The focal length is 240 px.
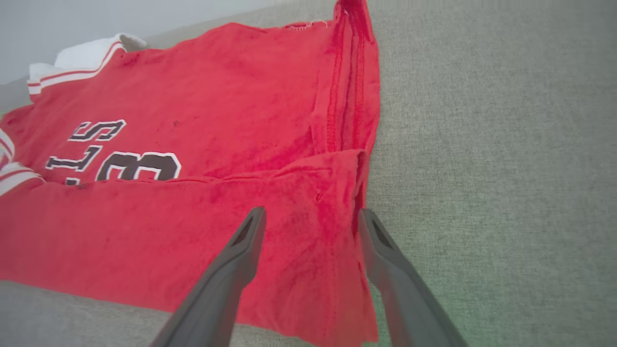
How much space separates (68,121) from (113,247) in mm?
181

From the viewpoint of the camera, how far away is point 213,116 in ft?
0.619

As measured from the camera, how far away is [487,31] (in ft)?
0.572

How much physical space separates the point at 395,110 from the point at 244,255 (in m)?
0.143

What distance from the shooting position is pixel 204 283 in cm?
6.8

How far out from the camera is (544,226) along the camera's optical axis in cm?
11.4

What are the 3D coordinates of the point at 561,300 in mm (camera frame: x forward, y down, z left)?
(101, 57, -116)

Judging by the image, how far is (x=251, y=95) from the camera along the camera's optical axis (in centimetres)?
19.1

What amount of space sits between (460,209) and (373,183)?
0.049m

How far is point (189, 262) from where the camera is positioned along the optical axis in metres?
0.139

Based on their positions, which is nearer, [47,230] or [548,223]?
[548,223]

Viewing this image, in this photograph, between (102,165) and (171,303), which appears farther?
(102,165)

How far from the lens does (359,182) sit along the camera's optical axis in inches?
5.18

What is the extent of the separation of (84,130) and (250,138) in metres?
0.188

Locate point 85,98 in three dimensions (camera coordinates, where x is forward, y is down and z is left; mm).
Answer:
(248, -84, 243)

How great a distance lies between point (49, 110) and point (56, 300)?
8.68 inches

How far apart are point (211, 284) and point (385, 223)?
9.9 centimetres

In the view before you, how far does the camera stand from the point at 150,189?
0.545ft

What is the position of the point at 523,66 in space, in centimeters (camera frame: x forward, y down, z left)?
(15.4, -7.4, -14.7)

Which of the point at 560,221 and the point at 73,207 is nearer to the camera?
the point at 560,221

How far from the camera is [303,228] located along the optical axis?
0.132m
